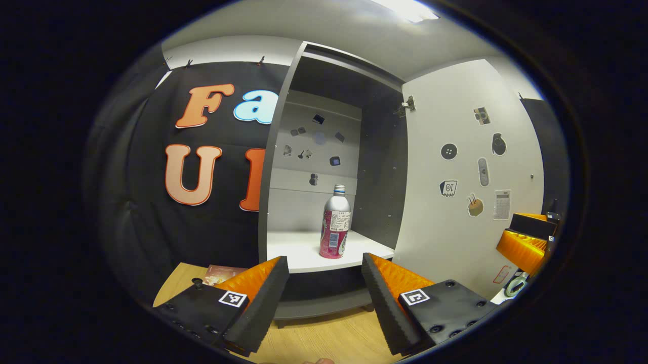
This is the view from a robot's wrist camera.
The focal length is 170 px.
**Question:** Find the distance between the surface at (217, 100) and the surface at (317, 293). A rough figure will do.
**Answer:** 40 inches

**Question:** dist the surface at (237, 244) to the surface at (223, 82)? A rough figure will do.
**Answer:** 37 inches

**Question:** Tell me how much more distant the surface at (237, 244) is than the surface at (417, 154). A rough figure will do.
**Answer:** 10 inches

**Question:** So how much further back is the surface at (373, 165) than the surface at (317, 293), then? A rough figure will do.
**Answer:** 6 inches

**Question:** depth from camera for the surface at (256, 176)
A rough figure will do.
**Answer:** 25 inches

**Question:** I'd like to know the distance between the surface at (373, 165) and the surface at (256, 176). A rough figure will do.
**Answer:** 18 inches

